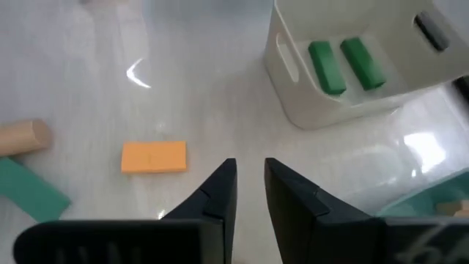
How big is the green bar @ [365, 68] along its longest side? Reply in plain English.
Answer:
At full length, the green bar @ [365, 68] measures close to 7.3cm.
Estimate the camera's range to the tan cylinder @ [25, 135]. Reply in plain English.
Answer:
The distance from the camera to the tan cylinder @ [25, 135] is 20.8cm.
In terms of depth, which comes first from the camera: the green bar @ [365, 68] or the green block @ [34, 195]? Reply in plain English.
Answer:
The nearer to the camera, of the green bar @ [365, 68] and the green block @ [34, 195], is the green block.
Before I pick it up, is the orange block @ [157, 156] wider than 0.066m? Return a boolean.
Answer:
False
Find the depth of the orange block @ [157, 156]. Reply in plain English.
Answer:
Seen from the camera, the orange block @ [157, 156] lies at a depth of 23.1cm.
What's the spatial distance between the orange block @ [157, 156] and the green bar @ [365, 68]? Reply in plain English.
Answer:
As the crow flies, the orange block @ [157, 156] to the green bar @ [365, 68] is 26.8cm.
